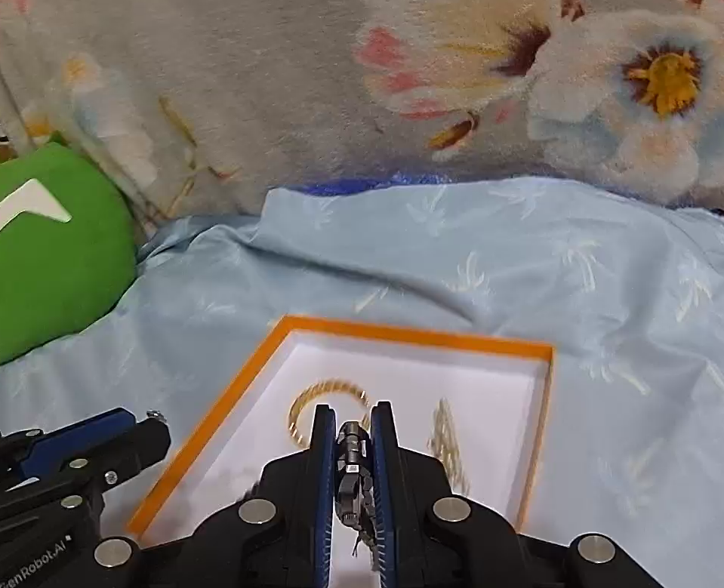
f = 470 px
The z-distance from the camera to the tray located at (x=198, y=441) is 28.4 centimeters.
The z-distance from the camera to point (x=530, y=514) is 22.5 centimeters.
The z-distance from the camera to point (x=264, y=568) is 6.3 centimeters.
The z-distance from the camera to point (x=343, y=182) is 47.5 centimeters.
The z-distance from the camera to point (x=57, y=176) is 51.4 centimeters.
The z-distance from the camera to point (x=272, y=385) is 34.9 centimeters.
